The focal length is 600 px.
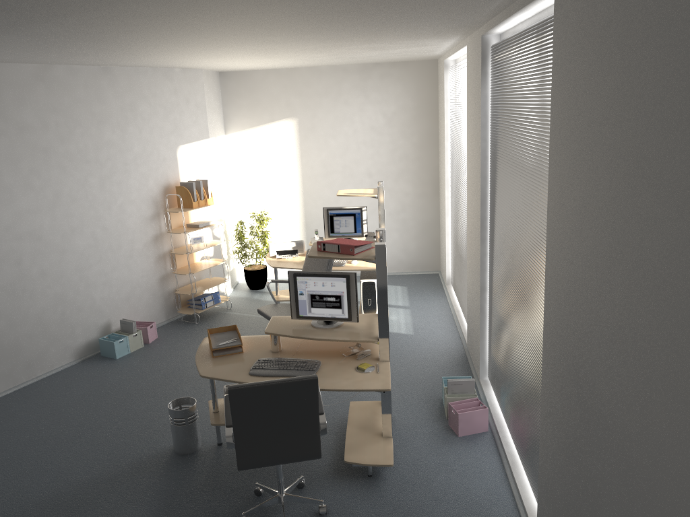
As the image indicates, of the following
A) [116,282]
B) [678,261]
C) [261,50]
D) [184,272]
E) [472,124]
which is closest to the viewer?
[678,261]

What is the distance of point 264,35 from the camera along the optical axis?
4357 millimetres

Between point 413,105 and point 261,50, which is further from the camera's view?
point 413,105

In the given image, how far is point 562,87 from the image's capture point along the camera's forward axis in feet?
8.48

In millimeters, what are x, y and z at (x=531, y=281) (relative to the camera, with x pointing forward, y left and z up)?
(3539, -1107, -138)

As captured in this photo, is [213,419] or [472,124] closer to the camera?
[213,419]

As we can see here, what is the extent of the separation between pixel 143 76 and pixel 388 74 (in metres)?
3.21

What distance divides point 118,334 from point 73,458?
2124mm

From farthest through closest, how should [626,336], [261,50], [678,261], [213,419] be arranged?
[261,50], [213,419], [626,336], [678,261]

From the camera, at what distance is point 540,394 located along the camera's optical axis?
343 cm

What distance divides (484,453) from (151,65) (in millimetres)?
5197

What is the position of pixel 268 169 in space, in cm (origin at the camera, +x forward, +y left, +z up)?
(855, 109, 127)

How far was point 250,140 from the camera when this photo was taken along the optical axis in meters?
8.46

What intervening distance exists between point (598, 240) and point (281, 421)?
78.2 inches

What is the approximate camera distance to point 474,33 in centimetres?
493

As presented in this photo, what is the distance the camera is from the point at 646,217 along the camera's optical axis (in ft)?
5.90

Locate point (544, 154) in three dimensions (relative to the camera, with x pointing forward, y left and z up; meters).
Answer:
(3.18, -1.06, 0.55)

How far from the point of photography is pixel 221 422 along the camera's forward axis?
4348 millimetres

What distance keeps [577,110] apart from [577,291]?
0.74 metres

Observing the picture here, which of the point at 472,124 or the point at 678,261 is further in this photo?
the point at 472,124

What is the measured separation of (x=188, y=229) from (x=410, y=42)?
3347 millimetres

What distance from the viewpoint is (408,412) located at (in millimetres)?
4894

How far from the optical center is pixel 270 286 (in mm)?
8565
